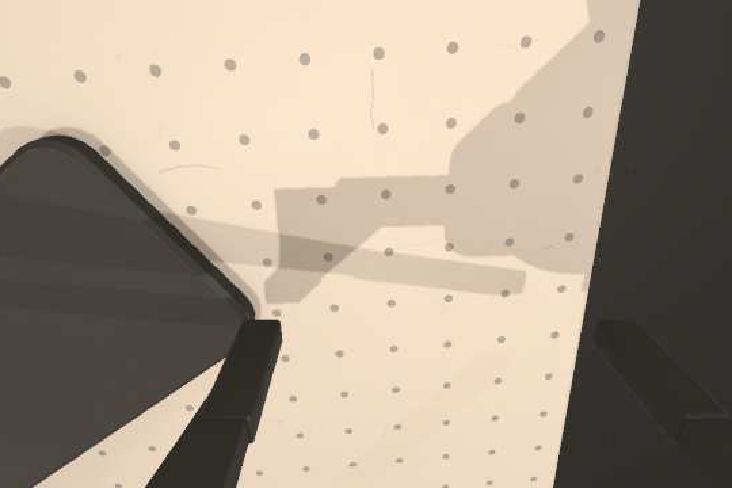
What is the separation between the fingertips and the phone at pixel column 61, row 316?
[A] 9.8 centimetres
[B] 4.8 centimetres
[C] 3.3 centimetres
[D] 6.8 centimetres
A
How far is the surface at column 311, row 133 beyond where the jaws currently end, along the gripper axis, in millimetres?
14 millimetres
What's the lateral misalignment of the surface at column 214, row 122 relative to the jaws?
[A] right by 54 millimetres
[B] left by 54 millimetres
B
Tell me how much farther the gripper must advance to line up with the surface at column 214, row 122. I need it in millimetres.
13 millimetres
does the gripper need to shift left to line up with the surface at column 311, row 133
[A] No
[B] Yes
B
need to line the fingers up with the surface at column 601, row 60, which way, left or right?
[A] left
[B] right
B
